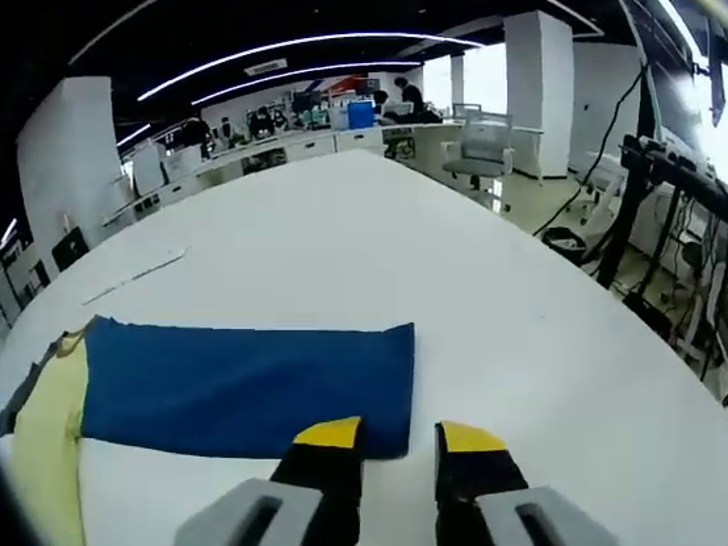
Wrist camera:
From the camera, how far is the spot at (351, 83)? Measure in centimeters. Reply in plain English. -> Relative to the camera, the spot at (351, 83) sits at a depth of 535.9 cm.
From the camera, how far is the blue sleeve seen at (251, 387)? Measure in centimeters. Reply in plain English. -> Measured from the camera, the blue sleeve seen at (251, 387) is 16.9 cm away.
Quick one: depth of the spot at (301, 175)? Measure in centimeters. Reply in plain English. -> The spot at (301, 175) has a depth from the camera of 72.2 cm.
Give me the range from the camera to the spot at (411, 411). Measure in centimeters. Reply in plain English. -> The z-distance from the camera to the spot at (411, 411) is 14.3 cm.
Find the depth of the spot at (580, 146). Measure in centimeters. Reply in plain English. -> The estimated depth of the spot at (580, 146) from the camera is 305.2 cm.
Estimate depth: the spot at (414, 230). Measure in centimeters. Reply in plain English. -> From the viewpoint of this photo, the spot at (414, 230) is 33.4 cm away.
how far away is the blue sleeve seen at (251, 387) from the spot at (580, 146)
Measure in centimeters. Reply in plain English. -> The 3D distance between the spot at (580, 146) and the blue sleeve seen at (251, 387) comes to 496.7 cm.
